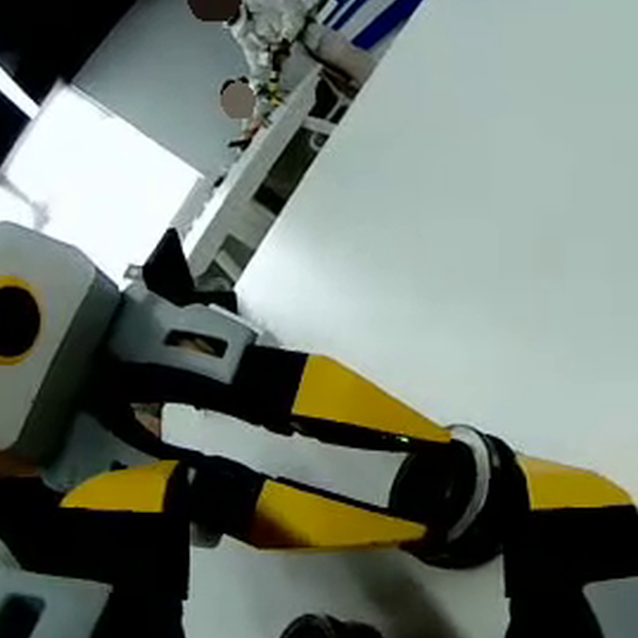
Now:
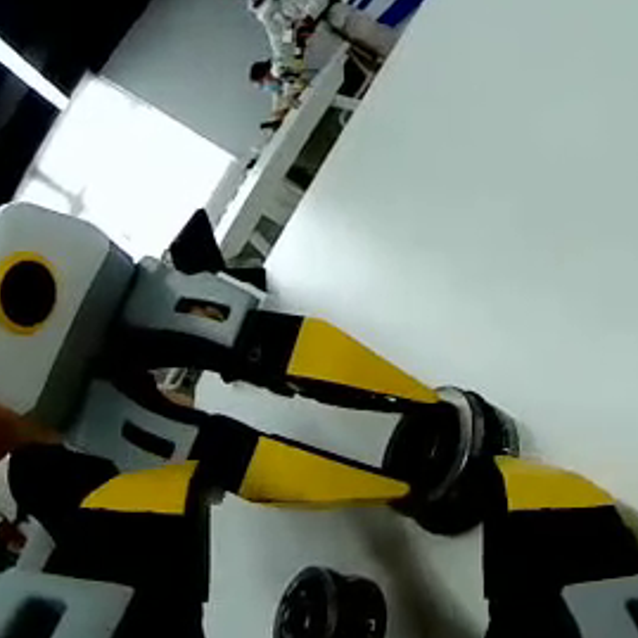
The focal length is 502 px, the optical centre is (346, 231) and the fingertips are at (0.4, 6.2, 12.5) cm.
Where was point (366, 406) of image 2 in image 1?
[374, 446]
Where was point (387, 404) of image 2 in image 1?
[398, 444]
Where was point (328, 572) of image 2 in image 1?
[327, 619]
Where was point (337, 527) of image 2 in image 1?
[336, 573]
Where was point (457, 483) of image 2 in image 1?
[477, 521]
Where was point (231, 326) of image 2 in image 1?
[228, 361]
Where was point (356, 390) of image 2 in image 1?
[366, 430]
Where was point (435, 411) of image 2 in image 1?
[448, 451]
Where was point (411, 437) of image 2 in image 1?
[421, 477]
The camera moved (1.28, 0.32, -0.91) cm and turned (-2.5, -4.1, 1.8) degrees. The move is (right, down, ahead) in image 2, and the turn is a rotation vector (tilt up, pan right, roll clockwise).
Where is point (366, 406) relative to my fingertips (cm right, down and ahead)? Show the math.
Match in image 1: (374, 446)
Lens distortion: significant, but it mostly cancels in the depth
Corrected for the turn = (374, 446) rotated by (2.5, 4.1, -1.8) degrees = (416, 420)
Shift in x = 416 − 366 = 50 px
Pixels from centre = 416 − 346 = 70 px
Depth = (focal length × move right − pixels from centre × move ahead) ÷ shift = (502 × 1.28 − 70 × (-0.91)) ÷ 50 = (642.56 − (-63.7)) ÷ 50 = 706.26 ÷ 50 = 14.1 cm
Right of the camera ≈ 0.6 cm
Down from the camera ≈ 5.1 cm
Offset = (right, down, depth) − fingertips = (0.6, 5.1, 14.1) − (0.4, 6.2, 12.5) = (0.2, -1.1, 1.6) cm
If I closed now, would that point be between the fingertips? no
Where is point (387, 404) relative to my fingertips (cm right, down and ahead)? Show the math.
Match in image 1: (398, 444)
Lens distortion: significant, but it mostly cancels in the depth
Corrected for the turn = (398, 444) rotated by (2.5, 4.1, -1.8) degrees = (440, 418)
Shift in x = 440 − 387 = 53 px
Pixels from centre = 440 − 346 = 94 px
Depth = (focal length × move right − pixels from centre × move ahead) ÷ shift = (502 × 1.28 − 94 × (-0.91)) ÷ 53 = (642.56 − (-85.54)) ÷ 53 = 728.1 ÷ 53 = 13.7 cm
Right of the camera ≈ 1.2 cm
Down from the camera ≈ 4.9 cm
Offset = (right, down, depth) − fingertips = (1.2, 4.9, 13.7) − (0.4, 6.2, 12.5) = (0.8, -1.3, 1.2) cm
If I closed now, would that point be between the fingertips? maybe
